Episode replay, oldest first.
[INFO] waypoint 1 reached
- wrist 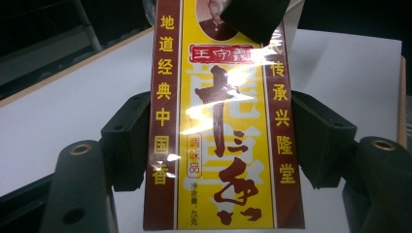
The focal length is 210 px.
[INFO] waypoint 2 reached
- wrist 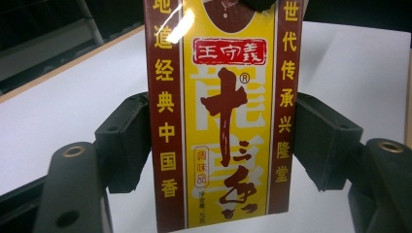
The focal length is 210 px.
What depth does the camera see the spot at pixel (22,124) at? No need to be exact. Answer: approx. 29 cm
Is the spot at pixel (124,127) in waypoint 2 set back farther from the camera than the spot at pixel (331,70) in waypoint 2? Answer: no
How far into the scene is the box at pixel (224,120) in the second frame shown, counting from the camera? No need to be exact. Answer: approx. 9 cm
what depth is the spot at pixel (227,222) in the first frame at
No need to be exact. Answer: approx. 7 cm
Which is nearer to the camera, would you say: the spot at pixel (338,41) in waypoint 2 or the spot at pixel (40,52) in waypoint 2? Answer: the spot at pixel (338,41) in waypoint 2
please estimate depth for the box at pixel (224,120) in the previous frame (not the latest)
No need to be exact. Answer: approx. 8 cm
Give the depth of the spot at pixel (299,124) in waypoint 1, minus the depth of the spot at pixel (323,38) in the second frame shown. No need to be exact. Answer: -31 cm
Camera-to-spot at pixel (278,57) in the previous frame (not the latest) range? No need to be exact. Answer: approx. 9 cm
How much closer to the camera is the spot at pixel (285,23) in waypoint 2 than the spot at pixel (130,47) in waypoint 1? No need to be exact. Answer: 39 cm
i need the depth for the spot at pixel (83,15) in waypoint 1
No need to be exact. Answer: approx. 153 cm
